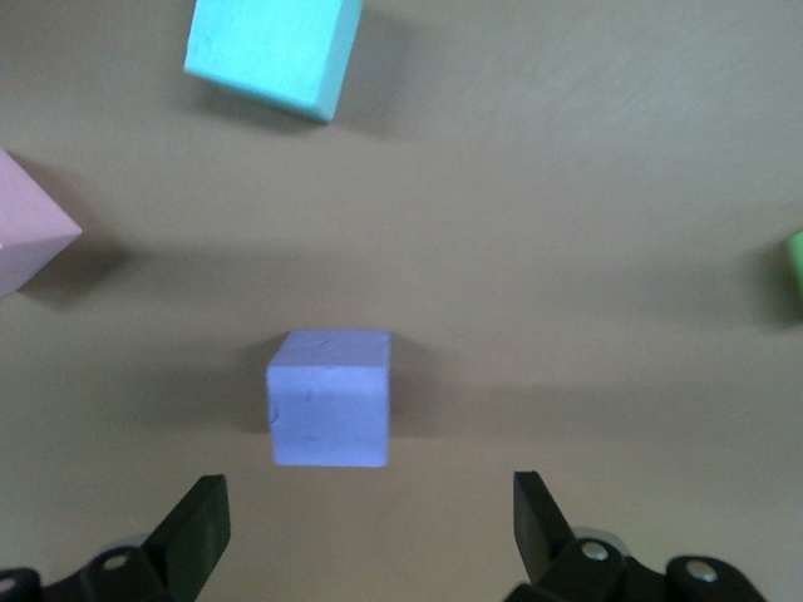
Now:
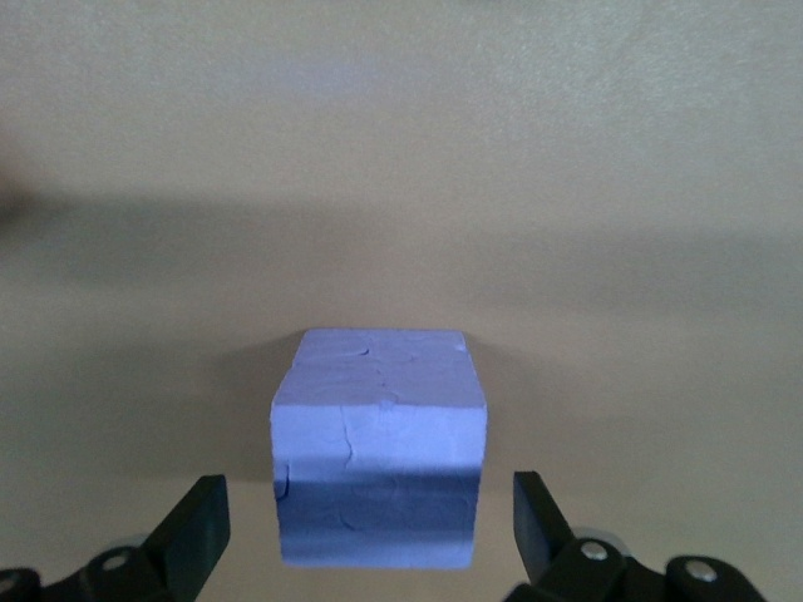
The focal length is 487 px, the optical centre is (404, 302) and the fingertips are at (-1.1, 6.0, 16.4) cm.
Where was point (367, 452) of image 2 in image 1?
[319, 393]
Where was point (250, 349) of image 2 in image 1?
[256, 343]
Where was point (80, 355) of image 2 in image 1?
[151, 349]
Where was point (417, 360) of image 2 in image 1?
[355, 345]
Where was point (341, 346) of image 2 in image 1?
[312, 339]
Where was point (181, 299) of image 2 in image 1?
[215, 311]
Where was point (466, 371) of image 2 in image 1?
[382, 349]
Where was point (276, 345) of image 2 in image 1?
[272, 340]
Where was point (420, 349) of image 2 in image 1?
[359, 339]
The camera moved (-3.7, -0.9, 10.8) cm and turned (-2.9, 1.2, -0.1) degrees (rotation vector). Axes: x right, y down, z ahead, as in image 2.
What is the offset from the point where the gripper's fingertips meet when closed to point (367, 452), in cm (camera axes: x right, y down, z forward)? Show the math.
In image 1: (319, 393)
Lens distortion: small
With the camera's turn undone = (319, 393) rotated by (2.9, -1.2, 0.1) degrees = (309, 368)
Parallax in y = 368 − 452 = -84 px
Pixels from centre = 368 − 302 = 66 px
Depth = (focal length × move down − pixels from centre × move ahead) ÷ parallax = (487 × (-0.9) − 66 × 10.8) ÷ (-84) = (-438.3 − 712.8) ÷ (-84) = -1151.1 ÷ (-84) = 13.7 cm
Right of the camera = (x − centre x) × depth ÷ focal length = (367 − 404) × 13.7 ÷ 487 = -1.0 cm
Down from the camera = (y − centre y) × depth ÷ focal length = (452 − 302) × 13.7 ÷ 487 = 4.2 cm
From the fingertips = (right, down, depth) − fingertips = (-1.0, 4.2, 13.7) − (-1.1, 6.0, 16.4) = (0.1, -1.8, -2.7) cm
Would the fingertips close on that exact spot? no
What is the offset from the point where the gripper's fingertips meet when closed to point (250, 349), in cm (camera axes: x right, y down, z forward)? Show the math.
In image 1: (256, 343)
Lens distortion: small
With the camera's turn undone = (256, 343) rotated by (2.9, -1.2, 0.1) degrees = (245, 318)
Parallax in y = 318 − 349 = -31 px
Pixels from centre = 318 − 302 = 16 px
Depth = (focal length × move down − pixels from centre × move ahead) ÷ parallax = (487 × (-0.9) − 16 × 10.8) ÷ (-31) = (-438.3 − 172.8) ÷ (-31) = -611.1 ÷ (-31) = 19.7 cm
Right of the camera = (x − centre x) × depth ÷ focal length = (250 − 404) × 19.7 ÷ 487 = -6.2 cm
Down from the camera = (y − centre y) × depth ÷ focal length = (349 − 302) × 19.7 ÷ 487 = 1.9 cm
From the fingertips = (right, down, depth) − fingertips = (-6.2, 1.9, 19.7) − (-1.1, 6.0, 16.4) = (-5.1, -4.1, 3.3) cm
Would the fingertips close on that exact spot? no
